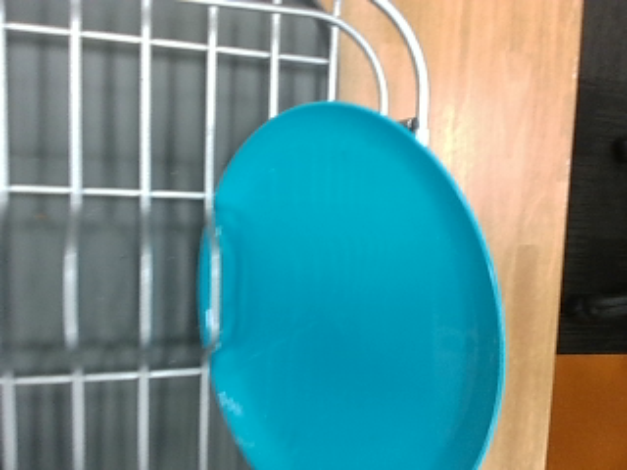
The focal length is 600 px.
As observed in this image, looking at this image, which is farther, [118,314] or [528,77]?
[528,77]

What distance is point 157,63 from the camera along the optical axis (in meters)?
0.306

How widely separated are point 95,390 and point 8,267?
0.075m

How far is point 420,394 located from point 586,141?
3.867 ft

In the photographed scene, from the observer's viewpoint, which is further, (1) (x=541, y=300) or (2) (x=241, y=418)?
(1) (x=541, y=300)

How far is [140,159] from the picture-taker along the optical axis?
30.8 cm

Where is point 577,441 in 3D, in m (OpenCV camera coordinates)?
(0.546, 0.447, 1.303)

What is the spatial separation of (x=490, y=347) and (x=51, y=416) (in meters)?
0.227

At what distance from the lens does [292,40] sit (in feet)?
1.072

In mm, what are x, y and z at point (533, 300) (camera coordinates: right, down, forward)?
(148, 47, 424)

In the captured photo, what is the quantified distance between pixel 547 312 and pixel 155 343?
271mm

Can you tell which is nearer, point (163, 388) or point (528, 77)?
point (163, 388)

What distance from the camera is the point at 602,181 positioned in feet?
4.190

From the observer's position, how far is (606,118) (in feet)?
4.153

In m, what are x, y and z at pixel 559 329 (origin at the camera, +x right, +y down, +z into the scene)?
(0.500, 0.203, 1.281)

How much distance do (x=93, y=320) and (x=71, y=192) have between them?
0.067 m

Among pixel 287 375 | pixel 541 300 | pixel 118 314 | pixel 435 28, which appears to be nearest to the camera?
pixel 287 375

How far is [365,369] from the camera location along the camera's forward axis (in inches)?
9.70

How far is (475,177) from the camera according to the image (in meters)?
0.399

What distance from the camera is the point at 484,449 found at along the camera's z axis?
197 mm

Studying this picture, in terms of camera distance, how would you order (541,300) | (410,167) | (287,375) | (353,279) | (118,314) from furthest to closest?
(541,300), (118,314), (287,375), (353,279), (410,167)

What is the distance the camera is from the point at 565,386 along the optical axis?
4.215ft

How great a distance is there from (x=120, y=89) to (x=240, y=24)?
71 mm
